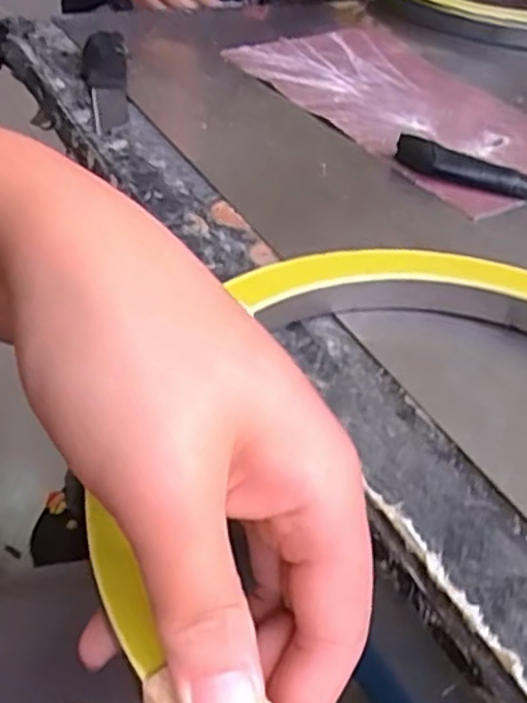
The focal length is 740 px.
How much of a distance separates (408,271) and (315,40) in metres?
0.290

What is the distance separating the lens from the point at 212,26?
537mm

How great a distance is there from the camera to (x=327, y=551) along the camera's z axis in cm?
16.5

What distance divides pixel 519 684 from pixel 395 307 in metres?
0.157

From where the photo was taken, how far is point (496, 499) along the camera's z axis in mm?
235

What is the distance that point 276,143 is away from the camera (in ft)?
1.344

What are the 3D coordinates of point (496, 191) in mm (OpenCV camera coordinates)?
(121, -83, 387)

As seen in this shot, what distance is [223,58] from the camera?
0.487 metres

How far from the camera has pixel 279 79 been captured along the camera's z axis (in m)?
0.469

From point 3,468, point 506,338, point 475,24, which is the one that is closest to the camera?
point 506,338

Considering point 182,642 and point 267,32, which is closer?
point 182,642

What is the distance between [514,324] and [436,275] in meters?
0.039

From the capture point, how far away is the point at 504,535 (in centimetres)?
22.4

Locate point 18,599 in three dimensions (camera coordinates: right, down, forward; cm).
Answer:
(-14.0, 14.2, 42.2)

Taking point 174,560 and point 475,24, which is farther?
point 475,24

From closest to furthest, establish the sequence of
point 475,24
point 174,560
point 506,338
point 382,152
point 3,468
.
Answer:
1. point 174,560
2. point 506,338
3. point 382,152
4. point 475,24
5. point 3,468

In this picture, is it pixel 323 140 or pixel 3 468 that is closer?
pixel 323 140

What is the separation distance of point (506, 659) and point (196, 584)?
3.74 inches

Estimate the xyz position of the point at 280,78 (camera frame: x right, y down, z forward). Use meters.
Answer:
(0.011, -0.168, 0.469)

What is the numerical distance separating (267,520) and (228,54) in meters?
0.398

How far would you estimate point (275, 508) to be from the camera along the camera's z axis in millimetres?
164

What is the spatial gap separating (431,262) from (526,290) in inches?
1.54

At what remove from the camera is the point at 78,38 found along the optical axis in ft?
1.594
